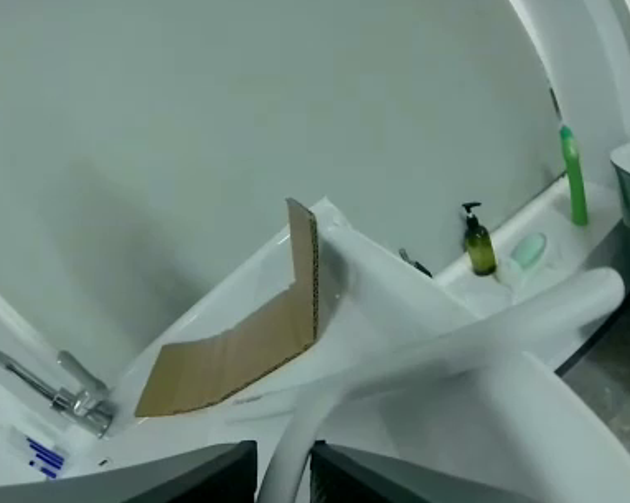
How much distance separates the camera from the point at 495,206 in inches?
24.15

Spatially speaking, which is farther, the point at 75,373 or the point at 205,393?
the point at 75,373

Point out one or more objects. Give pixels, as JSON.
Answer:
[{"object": "squeegee", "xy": [411, 358]}]

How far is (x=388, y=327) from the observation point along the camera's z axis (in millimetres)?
158

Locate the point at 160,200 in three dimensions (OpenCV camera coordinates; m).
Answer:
(-0.302, -0.115, 0.451)

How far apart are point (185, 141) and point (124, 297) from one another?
37.3cm

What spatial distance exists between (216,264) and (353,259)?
38.4 centimetres

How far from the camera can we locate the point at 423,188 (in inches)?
22.09

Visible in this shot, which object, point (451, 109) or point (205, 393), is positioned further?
point (451, 109)

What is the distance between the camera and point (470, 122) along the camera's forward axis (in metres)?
0.543

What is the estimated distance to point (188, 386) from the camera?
0.219 meters

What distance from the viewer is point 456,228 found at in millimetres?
605

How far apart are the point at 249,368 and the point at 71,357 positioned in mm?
328

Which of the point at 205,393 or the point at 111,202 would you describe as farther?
the point at 111,202

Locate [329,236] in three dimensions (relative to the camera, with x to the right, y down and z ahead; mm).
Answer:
(15, -16, 266)

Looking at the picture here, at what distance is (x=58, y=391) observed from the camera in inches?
9.35

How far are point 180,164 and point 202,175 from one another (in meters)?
0.048

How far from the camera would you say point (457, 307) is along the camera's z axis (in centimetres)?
13.0
